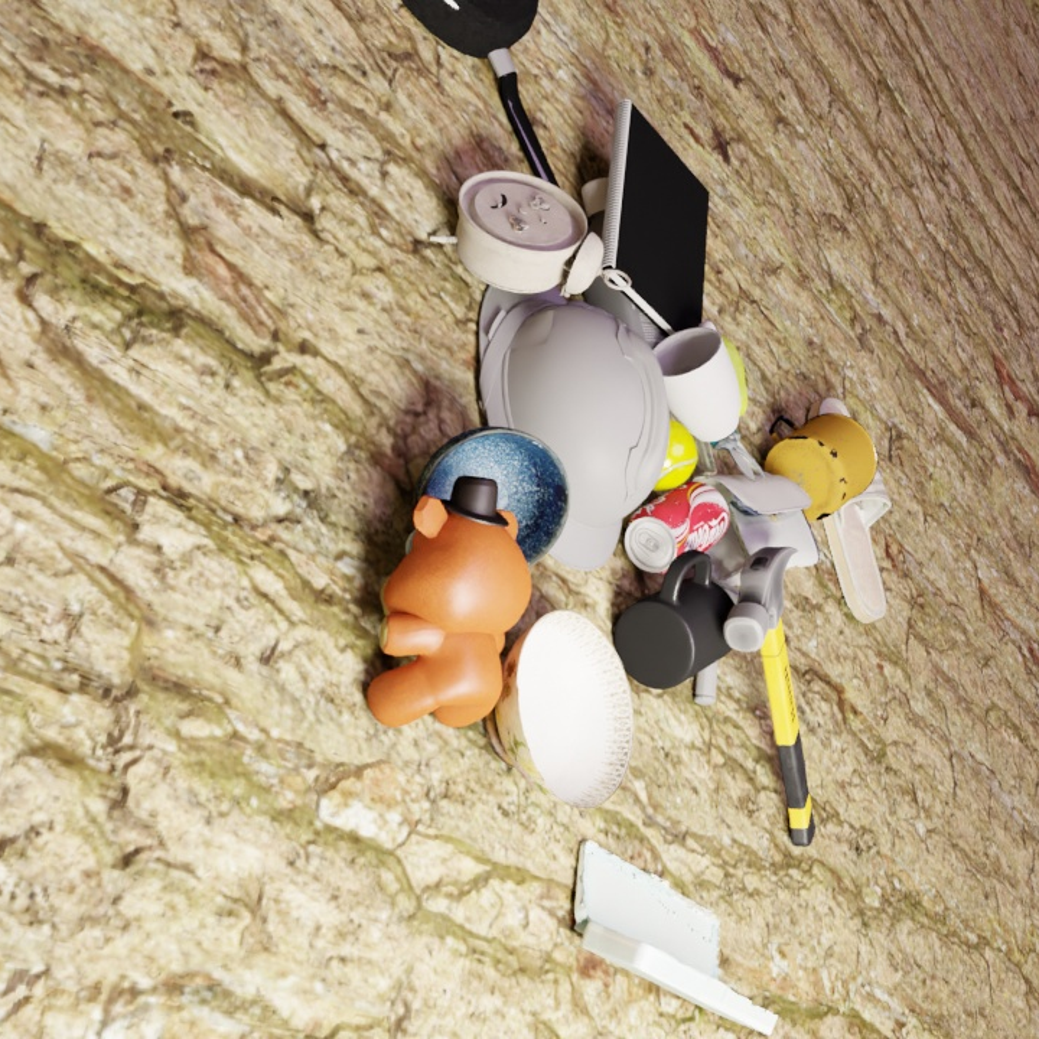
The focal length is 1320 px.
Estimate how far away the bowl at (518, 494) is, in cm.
97.1
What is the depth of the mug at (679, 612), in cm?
113.8
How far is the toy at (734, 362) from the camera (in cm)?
134.6
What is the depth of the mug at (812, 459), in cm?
144.4
